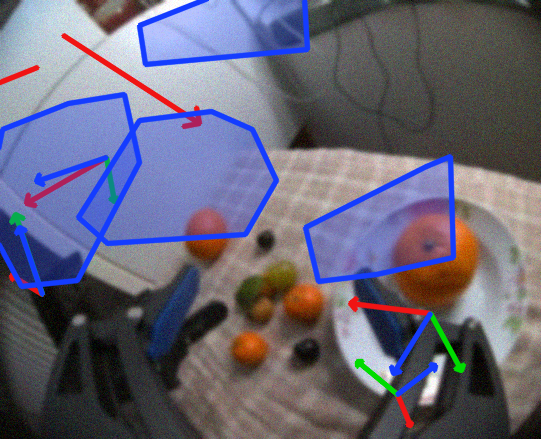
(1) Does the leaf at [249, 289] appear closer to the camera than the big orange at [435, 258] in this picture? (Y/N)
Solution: N
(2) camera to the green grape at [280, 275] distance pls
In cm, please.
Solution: 22.7 cm
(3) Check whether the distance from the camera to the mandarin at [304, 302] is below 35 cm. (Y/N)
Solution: Y
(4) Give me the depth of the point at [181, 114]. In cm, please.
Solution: 36.8 cm
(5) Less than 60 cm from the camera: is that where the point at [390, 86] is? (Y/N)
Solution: Y
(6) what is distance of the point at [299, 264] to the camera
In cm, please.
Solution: 24.7 cm
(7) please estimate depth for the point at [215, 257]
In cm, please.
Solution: 32.6 cm
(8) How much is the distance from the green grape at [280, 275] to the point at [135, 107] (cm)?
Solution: 37.0 cm
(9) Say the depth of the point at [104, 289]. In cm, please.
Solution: 31.1 cm
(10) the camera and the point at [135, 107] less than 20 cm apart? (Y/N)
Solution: N
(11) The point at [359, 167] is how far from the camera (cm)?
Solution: 26.6 cm
